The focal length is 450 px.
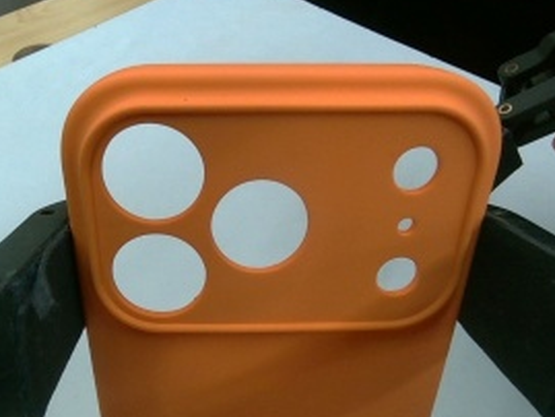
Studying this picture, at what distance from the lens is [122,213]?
0.08 meters

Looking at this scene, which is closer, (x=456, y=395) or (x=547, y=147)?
(x=456, y=395)

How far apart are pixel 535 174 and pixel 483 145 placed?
0.33 m

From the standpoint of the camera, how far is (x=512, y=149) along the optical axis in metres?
0.20

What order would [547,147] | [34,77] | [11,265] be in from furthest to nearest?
[547,147]
[34,77]
[11,265]

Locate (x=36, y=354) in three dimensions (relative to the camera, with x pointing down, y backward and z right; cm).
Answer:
(2.3, -6.7, -3.8)

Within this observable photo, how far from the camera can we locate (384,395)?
0.10m

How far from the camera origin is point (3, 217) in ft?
0.80

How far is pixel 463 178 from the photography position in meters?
0.08

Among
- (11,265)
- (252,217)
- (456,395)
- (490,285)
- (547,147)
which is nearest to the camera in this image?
(11,265)

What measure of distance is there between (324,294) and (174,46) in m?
0.36

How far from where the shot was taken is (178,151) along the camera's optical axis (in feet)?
1.01

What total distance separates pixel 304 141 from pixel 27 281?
49 mm

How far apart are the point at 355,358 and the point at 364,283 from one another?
17 millimetres

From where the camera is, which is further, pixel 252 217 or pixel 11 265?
pixel 252 217

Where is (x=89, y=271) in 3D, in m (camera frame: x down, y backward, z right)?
(0.012, -0.079, -0.035)

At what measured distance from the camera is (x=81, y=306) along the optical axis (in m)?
0.09

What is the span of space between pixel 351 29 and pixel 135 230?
17.18 inches

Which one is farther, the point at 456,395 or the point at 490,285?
the point at 456,395

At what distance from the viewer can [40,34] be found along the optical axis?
15.89 inches

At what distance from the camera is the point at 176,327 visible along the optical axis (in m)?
0.08

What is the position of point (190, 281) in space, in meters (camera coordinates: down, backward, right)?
(0.041, -0.244, -0.048)
